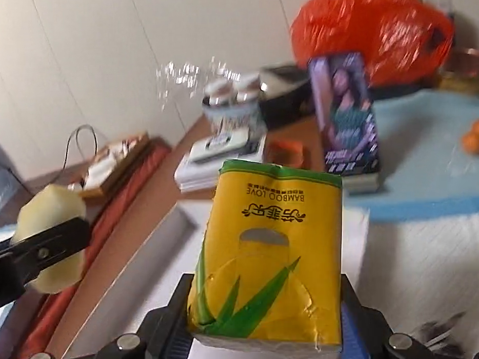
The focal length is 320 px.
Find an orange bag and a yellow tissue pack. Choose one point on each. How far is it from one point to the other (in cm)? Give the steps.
Orange bag: at (374, 15), depth ≈ 46.0 cm
Yellow tissue pack: at (265, 288), depth ≈ 10.1 cm
Offset across the image ≈ 39.6 cm
Depth offset = 46.0 - 10.1 = 35.9 cm
Total distance = sqrt(offset across the image^2 + depth offset^2) = sqrt(39.6^2 + 35.9^2) = 53.5 cm
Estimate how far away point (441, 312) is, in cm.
23.3
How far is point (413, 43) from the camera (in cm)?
43.8
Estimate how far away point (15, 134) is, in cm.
110.3
